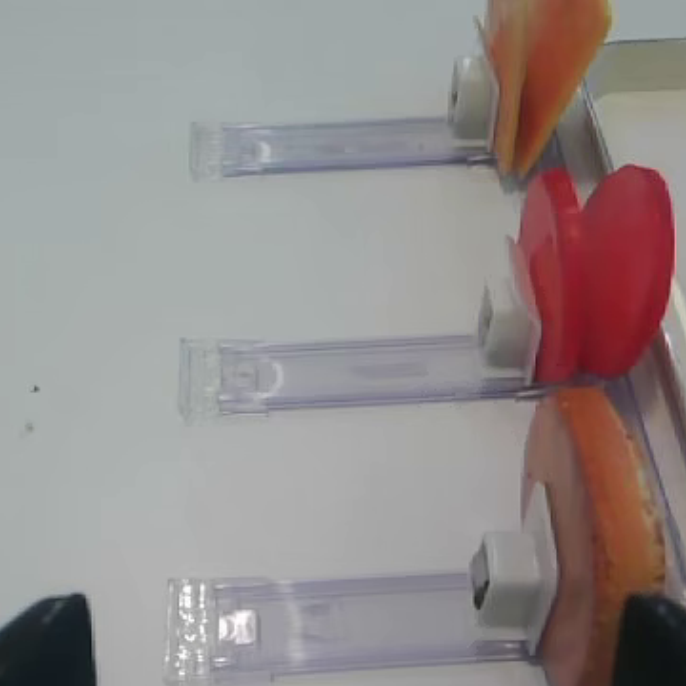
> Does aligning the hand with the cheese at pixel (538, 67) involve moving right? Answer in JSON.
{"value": true}
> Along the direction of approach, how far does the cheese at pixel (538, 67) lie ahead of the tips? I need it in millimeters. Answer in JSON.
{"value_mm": 349}
